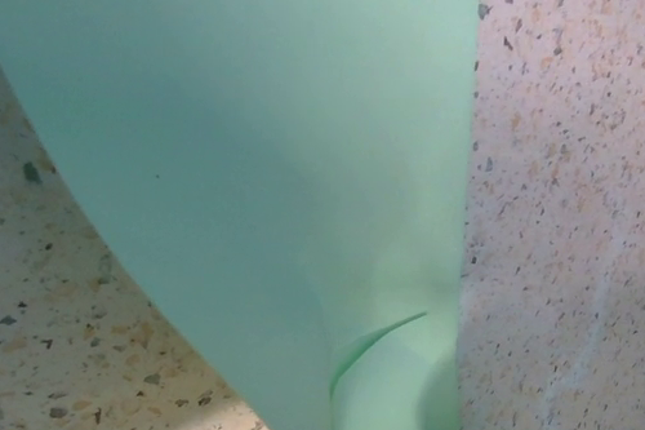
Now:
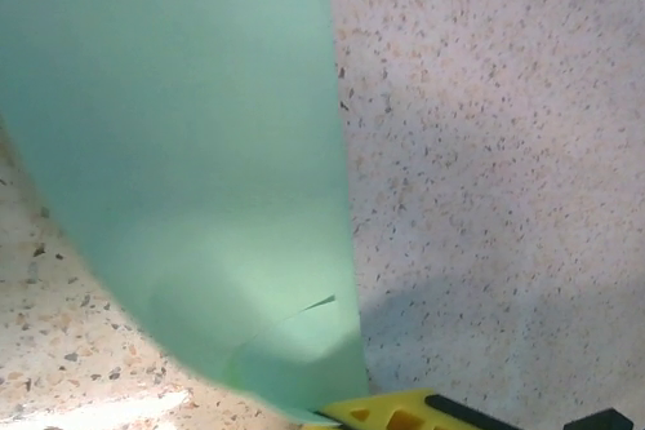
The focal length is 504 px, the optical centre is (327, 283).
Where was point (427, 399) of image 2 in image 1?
moved
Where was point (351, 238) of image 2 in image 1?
[492, 223]
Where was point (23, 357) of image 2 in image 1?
[92, 380]
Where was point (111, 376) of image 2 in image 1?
[201, 401]
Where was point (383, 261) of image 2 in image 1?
[526, 250]
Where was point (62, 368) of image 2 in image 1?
[141, 394]
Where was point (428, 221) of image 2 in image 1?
[581, 200]
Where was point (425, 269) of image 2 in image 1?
[568, 260]
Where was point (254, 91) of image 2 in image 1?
[403, 16]
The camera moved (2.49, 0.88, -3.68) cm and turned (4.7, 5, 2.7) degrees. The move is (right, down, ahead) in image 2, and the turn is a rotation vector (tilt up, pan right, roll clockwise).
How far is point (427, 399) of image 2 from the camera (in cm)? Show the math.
In image 1: it moved, so can't triangulate
Estimated depth ≈ 16.6 cm
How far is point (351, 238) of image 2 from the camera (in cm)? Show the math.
In image 1: (492, 223)
Lens distortion: small
Without the rotation = (492, 223) rotated by (-4.7, -5, -2.7) degrees = (442, 259)
Shift in x = 442 - 351 = 91 px
Pixels from centre = 442 - 327 = 115 px
Depth = (focal length · move right - pixels from centre · move ahead) / shift = (504 · 2.49 - 115 · (-3.68)) / 91 = (1254.96 - (-423.2)) / 91 = 1678.16 / 91 = 18.4 cm
